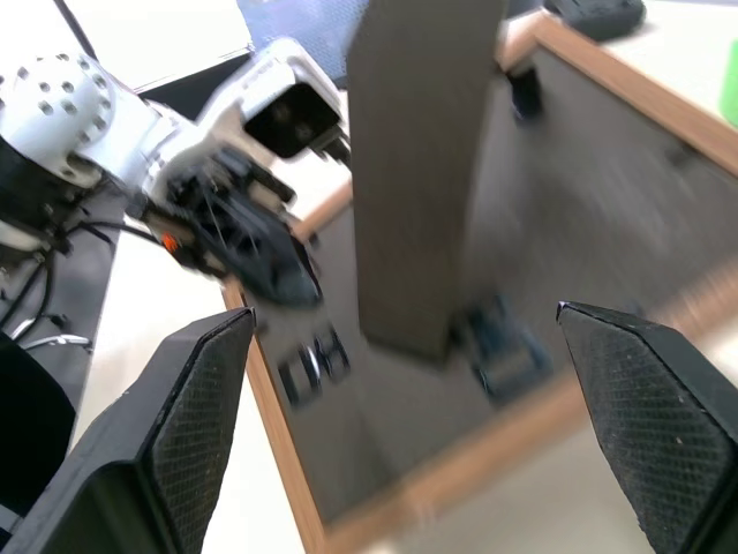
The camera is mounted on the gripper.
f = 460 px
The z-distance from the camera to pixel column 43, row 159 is 0.233 m.
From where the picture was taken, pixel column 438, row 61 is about 0.108 m away.
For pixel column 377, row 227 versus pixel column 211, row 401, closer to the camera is pixel column 211, row 401.
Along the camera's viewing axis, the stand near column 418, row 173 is 0.123 m out.
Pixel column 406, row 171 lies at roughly 0.124 m from the camera.
